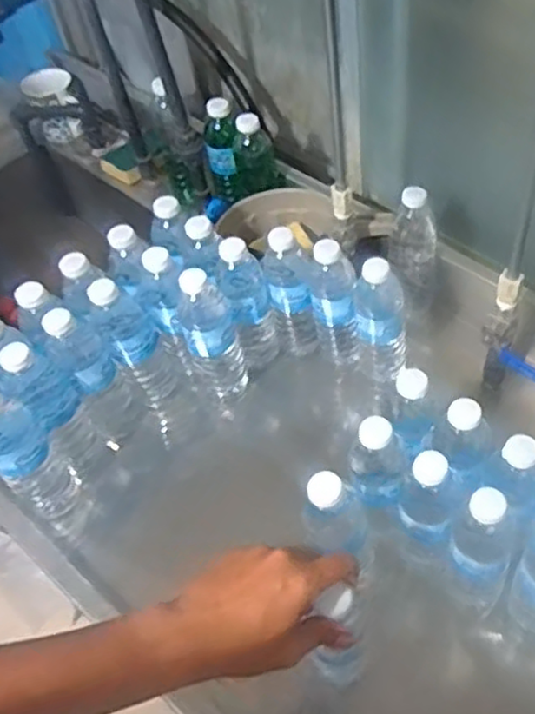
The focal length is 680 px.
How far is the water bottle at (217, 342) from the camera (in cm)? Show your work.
Endpoints: (193, 267), (229, 399)
Physical size ≈ 17.1 cm
Size in pixels = √((229 - 193)² + (399 - 267)²) = 137 px
Distance from the camera = focal length × physical size / size in pixels = 680 × 17.1 / 137 = 84.9 cm
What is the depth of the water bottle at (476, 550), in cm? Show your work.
Endpoints: (497, 489), (463, 606)
Physical size ≈ 12.1 cm
Size in pixels = √((497 - 463)² + (606 - 489)²) = 122 px
Distance from the camera = focal length × physical size / size in pixels = 680 × 12.1 / 122 = 67.4 cm
